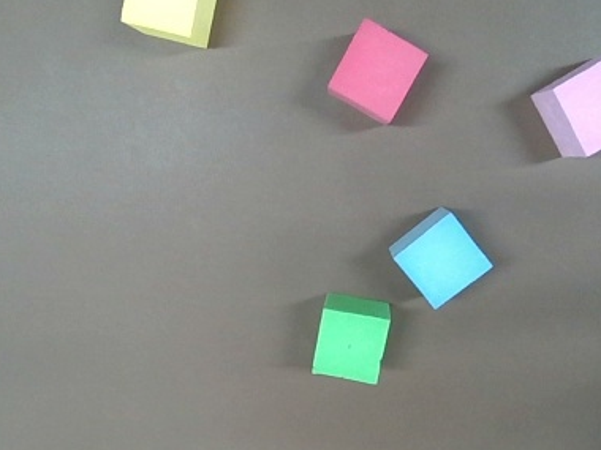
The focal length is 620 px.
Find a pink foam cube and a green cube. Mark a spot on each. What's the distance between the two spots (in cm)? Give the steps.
Pink foam cube: at (378, 67), depth ≈ 48.9 cm
Green cube: at (355, 322), depth ≈ 53.7 cm
Gap across the image ≈ 20.8 cm
Depth gap = 53.7 - 48.9 = 4.8 cm
Distance = √(gap across the image² + depth gap²) = √(20.8² + 4.8²) = 21.3 cm
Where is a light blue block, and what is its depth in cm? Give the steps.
Position in the image: (438, 256)
Edges: (416, 228), (465, 288)
Apparent size = √((465 - 416)² + (288 - 228)²) = 77 px
Real size ≈ 6.6 cm
Depth = focal length · real size / apparent size = 620 · 6.6 / 77 = 53.1 cm
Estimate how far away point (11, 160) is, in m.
0.595
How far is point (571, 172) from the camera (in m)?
0.549
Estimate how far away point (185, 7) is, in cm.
49.3
